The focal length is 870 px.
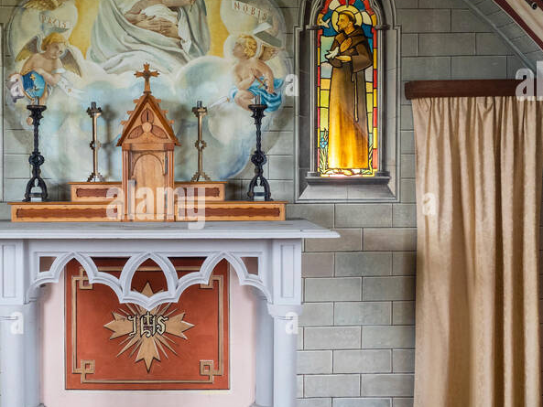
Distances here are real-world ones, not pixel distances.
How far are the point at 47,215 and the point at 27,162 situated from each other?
0.59 meters

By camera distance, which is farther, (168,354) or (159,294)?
(168,354)

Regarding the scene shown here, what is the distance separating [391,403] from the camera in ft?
23.3

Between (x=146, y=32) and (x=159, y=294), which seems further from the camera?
(x=146, y=32)

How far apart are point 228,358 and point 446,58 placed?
2.91m

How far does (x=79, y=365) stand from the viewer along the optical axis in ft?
22.2

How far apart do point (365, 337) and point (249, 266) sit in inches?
43.1

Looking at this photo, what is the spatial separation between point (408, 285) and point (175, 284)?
7.29 ft

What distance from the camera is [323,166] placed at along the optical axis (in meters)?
7.05

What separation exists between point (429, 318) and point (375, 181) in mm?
1144

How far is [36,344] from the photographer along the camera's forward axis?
668cm

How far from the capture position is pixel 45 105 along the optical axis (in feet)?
21.8

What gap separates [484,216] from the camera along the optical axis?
6946mm

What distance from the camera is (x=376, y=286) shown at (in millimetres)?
7064

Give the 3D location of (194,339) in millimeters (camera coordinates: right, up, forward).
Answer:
(-612, -1087, 6898)

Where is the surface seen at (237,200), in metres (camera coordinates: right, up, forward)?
(-0.27, 0.02, 6.87)

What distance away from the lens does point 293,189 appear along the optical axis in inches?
273

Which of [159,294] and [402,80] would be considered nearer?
[159,294]

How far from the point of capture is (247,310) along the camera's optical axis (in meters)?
6.96

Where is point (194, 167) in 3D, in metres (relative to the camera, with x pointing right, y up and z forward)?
(-0.61, 0.28, 6.84)

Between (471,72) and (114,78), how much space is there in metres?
2.77
